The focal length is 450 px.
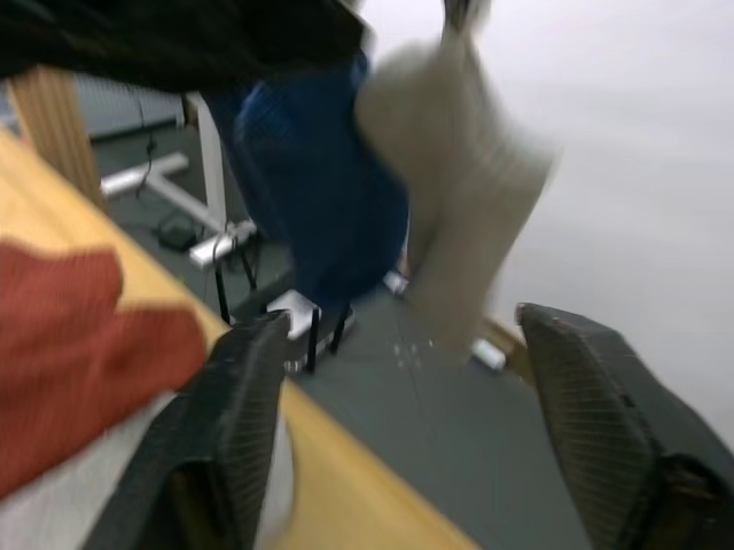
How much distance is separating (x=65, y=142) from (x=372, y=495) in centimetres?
39.1

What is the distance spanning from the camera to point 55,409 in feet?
0.71

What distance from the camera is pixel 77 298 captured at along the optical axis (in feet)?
0.87

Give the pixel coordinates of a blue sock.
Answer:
[320,195]

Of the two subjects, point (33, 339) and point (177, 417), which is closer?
point (177, 417)

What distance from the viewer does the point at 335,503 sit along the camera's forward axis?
0.21m

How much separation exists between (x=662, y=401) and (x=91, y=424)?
23.6cm

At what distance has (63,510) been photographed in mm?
187

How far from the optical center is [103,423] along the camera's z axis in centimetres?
21.4

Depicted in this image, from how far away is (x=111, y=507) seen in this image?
58mm

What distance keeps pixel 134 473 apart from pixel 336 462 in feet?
0.58

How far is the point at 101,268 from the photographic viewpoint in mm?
287

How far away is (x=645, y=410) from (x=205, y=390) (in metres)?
0.07

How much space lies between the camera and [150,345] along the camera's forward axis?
24.8 centimetres

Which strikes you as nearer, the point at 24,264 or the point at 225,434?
the point at 225,434

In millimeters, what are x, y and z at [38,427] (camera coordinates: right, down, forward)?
(-156, 73, 209)

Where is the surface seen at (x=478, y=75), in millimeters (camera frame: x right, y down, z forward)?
(34, -62, 139)

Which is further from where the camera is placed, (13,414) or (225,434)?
(13,414)
